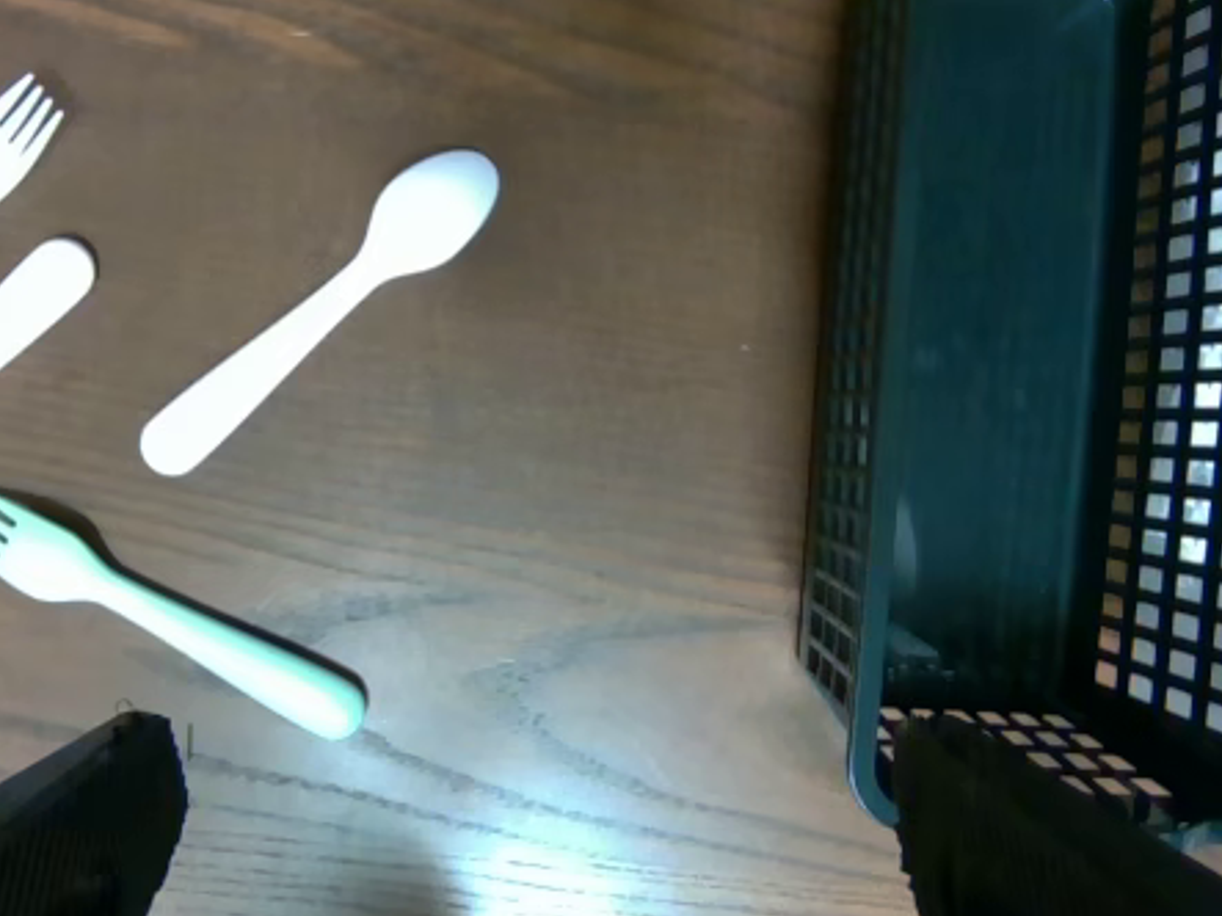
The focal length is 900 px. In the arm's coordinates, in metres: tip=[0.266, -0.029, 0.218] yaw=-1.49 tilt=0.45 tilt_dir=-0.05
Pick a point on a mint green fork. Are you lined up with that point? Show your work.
Mint green fork: pixel (37, 555)
Spot straight below the gripper: (482, 529)
Gap right in the picture ≈ -0.154 m
Gap up in the picture ≈ -0.010 m
Picture right, in the arm's axes = (cos(yaw), sin(yaw)) = (cos(-1.49), sin(-1.49)) = (0.081, -0.997)
Picture up, in the arm's axes = (-sin(yaw), cos(yaw)) = (0.997, 0.081)
Move = gap right × picture right + gap up × picture up = -0.154 × (0.081, -0.997) + (-0.010) × (0.997, 0.081) = (-0.022, 0.153) m
Target = tip + move = (0.266, -0.029) + (-0.022, 0.153) = (0.244, 0.124) m
Distance to move = √((-0.022)² + 0.153²) = 0.155 m
Lined up (within 0.02 m)? 0.155 ≥ 0.02, so no
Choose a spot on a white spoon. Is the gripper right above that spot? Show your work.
White spoon: pixel (437, 200)
Spot straight below the gripper: (482, 529)
Gap right in the picture ≈ -0.017 m
Gap up in the picture ≈ 0.116 m
Picture right, in the arm's axes = (cos(yaw), sin(yaw)) = (cos(-1.49), sin(-1.49)) = (0.081, -0.997)
Picture up, in the arm's axes = (-sin(yaw), cos(yaw)) = (0.997, 0.081)
Move = gap right × picture right + gap up × picture up = -0.017 × (0.081, -0.997) + 0.116 × (0.997, 0.081) = (0.114, 0.026) m
Target = tip + move = (0.266, -0.029) + (0.114, 0.026) = (0.380, -0.003) m
Distance to move = √(0.114² + 0.026²) = 0.117 m
Lined up (within 0.02 m)? 0.117 ≥ 0.02, so no
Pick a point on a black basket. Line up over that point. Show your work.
Black basket: pixel (1090, 191)
Spot straight below the gripper: (482, 529)
Gap right in the picture ≈ 0.222 m
Gap up in the picture ≈ 0.127 m
Picture right, in the arm's axes = (cos(yaw), sin(yaw)) = (cos(-1.49), sin(-1.49)) = (0.081, -0.997)
Picture up, in the arm's axes = (-sin(yaw), cos(yaw)) = (0.997, 0.081)
Move = gap right × picture right + gap up × picture up = 0.222 × (0.081, -0.997) + 0.127 × (0.997, 0.081) = (0.145, -0.211) m
Target = tip + move = (0.266, -0.029) + (0.145, -0.211) = (0.411, -0.240) m
Distance to move = √(0.145² + (-0.211)²) = 0.256 m
Lined up before moving (within 0.02 m)? 0.256 ≥ 0.02, so no
